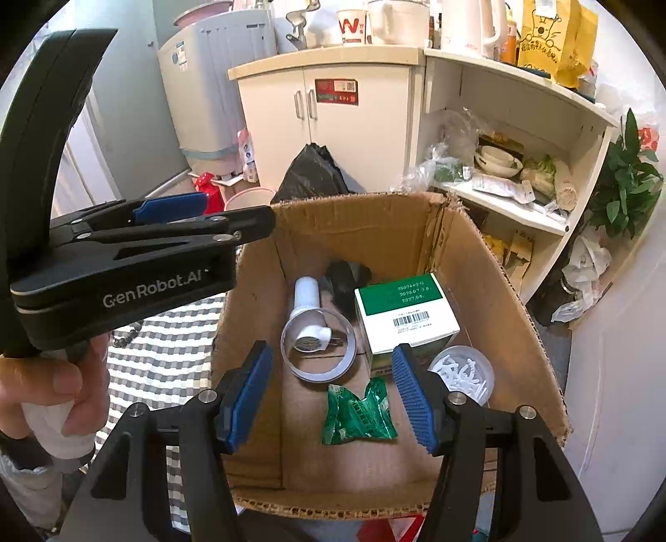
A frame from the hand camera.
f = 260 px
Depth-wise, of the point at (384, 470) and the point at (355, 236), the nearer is the point at (384, 470).
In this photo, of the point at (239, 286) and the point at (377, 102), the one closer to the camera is the point at (239, 286).
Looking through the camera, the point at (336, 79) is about 548 mm away.
